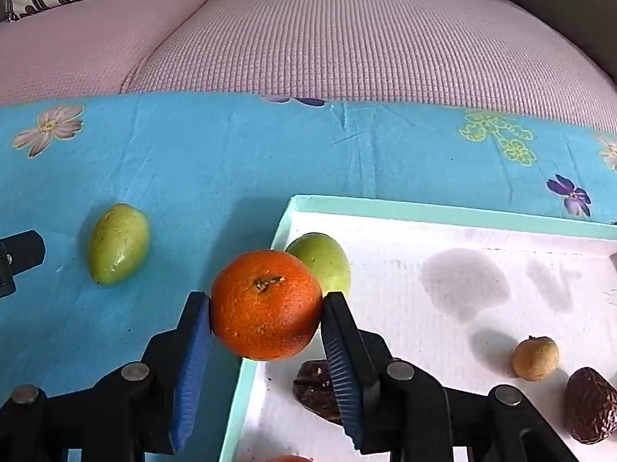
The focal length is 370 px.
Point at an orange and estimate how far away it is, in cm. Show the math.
Location: (265, 297)
Endpoints: (266, 250), (266, 360)
Size in pixels = 360 - 250 = 110 px
Actual size ~ 3.6 cm
Depth = focal length * actual size / size in pixels = 370 * 3.6 / 110 = 12.1 cm
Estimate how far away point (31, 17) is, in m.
0.642
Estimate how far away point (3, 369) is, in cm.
17.2
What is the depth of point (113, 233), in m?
0.205
